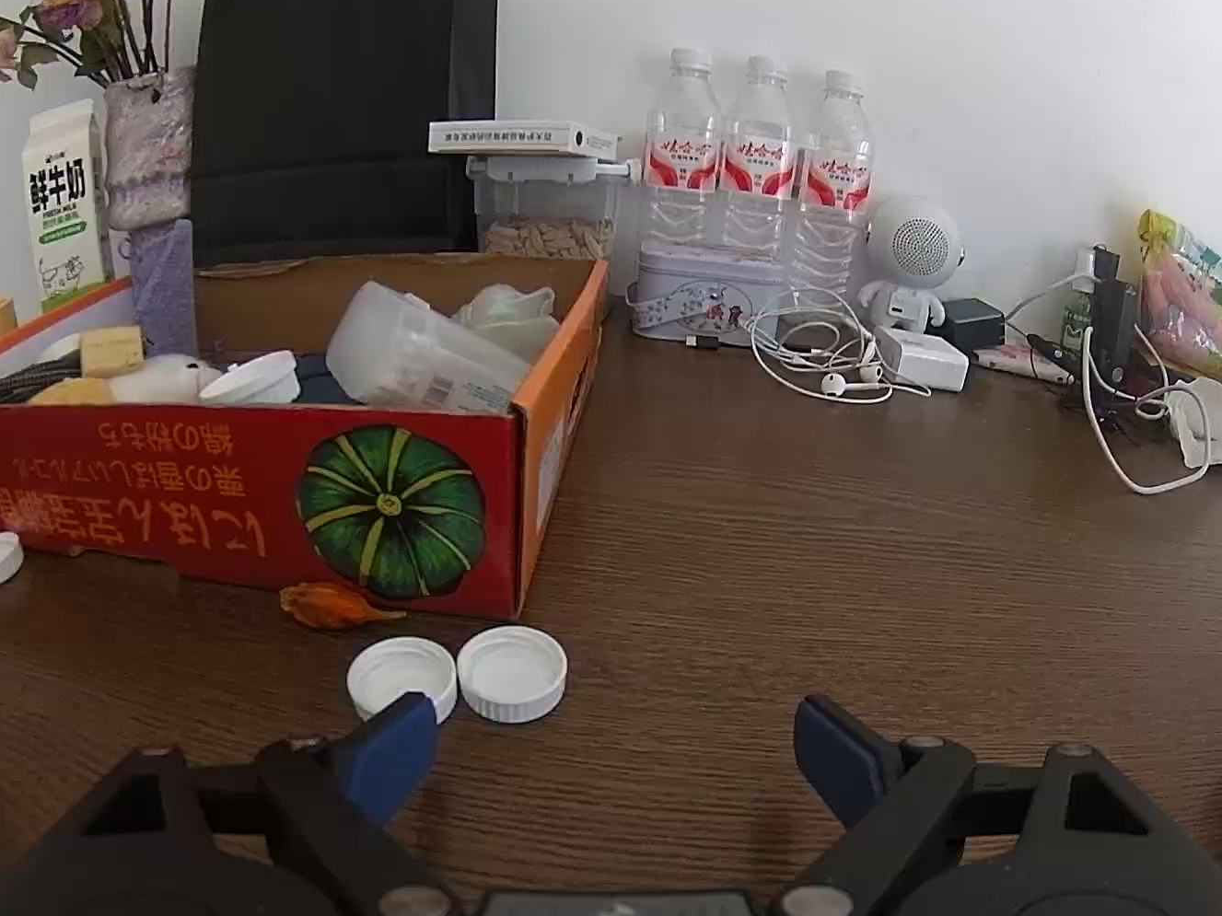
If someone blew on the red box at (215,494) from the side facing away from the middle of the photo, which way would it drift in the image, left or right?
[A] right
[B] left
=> A
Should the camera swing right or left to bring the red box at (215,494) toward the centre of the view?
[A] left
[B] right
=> A
